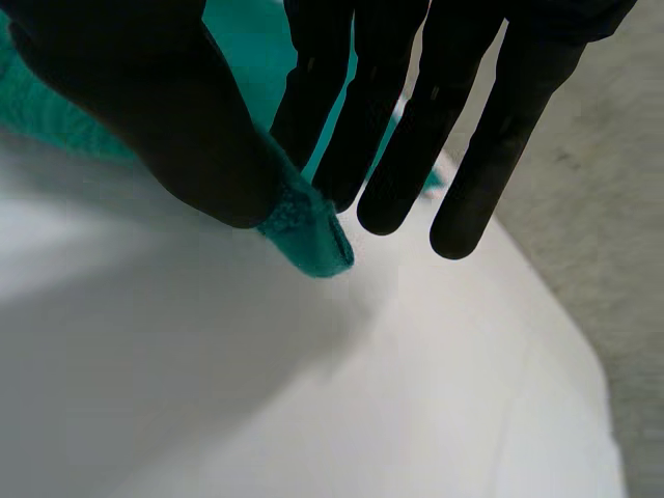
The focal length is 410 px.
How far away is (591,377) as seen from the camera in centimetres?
44.2

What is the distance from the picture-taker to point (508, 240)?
527mm

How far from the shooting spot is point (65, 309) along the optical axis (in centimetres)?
11.9

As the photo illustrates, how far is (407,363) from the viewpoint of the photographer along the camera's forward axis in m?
0.216

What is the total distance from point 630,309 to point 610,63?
0.933 ft

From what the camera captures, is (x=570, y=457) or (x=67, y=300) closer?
(x=67, y=300)

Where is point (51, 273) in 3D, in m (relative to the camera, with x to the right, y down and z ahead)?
(-0.083, 0.008, 0.121)

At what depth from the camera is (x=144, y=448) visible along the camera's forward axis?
0.113m

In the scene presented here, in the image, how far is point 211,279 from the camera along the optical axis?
0.160 meters

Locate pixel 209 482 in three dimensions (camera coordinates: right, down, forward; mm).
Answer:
(-35, 70, 119)

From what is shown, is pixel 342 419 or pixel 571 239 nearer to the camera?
pixel 342 419

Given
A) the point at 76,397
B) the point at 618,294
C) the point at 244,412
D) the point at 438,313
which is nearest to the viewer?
the point at 76,397

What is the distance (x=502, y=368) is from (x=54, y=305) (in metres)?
0.276

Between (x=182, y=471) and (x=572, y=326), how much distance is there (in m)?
0.523

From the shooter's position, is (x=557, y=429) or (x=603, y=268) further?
(x=603, y=268)

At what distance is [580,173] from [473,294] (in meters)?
0.265

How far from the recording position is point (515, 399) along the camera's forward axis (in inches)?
10.87

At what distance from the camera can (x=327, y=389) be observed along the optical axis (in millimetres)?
169

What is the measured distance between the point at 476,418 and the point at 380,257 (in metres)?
0.108

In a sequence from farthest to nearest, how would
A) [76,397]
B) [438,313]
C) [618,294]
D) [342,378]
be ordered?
[618,294], [438,313], [342,378], [76,397]

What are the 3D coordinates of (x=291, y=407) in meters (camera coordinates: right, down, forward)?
(-0.014, 0.061, 0.153)

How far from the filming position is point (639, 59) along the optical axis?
431 mm

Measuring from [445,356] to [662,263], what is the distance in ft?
1.240
